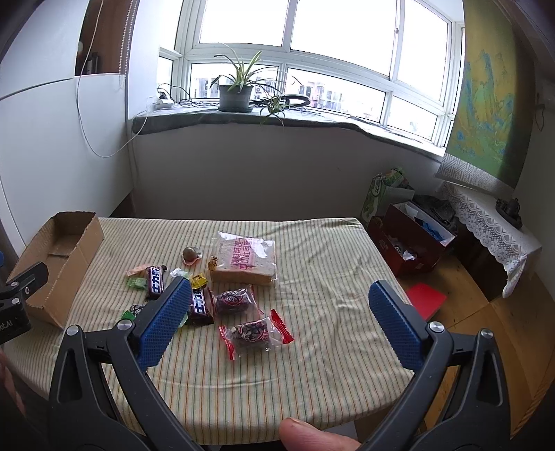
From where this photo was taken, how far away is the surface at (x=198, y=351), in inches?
8.8 in.
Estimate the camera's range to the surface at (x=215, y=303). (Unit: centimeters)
Looks like 27.3 cm.
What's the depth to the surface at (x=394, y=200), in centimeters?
About 86.4 cm from the camera.
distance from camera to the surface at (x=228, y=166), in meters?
Its depth is about 0.802 m.
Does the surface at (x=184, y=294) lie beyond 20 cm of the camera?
no
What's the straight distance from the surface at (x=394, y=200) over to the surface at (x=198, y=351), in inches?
About 36.6 in apart.
